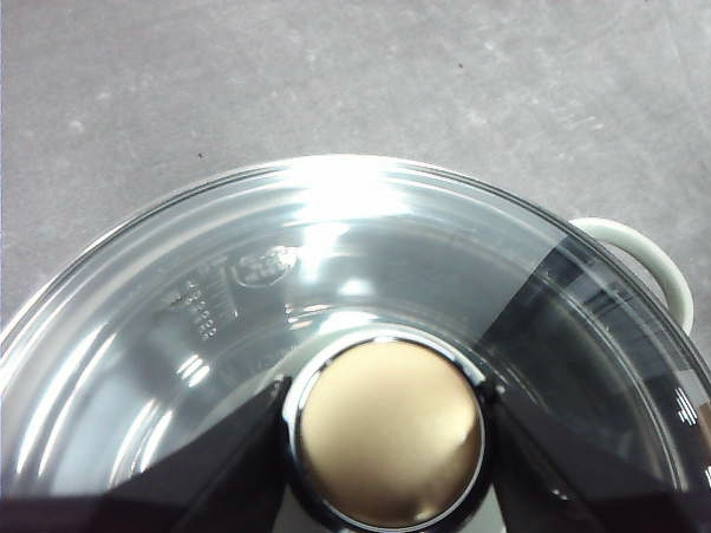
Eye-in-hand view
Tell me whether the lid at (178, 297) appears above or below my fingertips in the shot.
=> Above
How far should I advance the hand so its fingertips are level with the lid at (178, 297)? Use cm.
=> 7.7 centimetres
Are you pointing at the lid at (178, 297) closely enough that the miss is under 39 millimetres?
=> Nope
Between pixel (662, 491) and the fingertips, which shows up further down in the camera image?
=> Pixel (662, 491)
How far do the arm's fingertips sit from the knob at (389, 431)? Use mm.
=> 24 millimetres
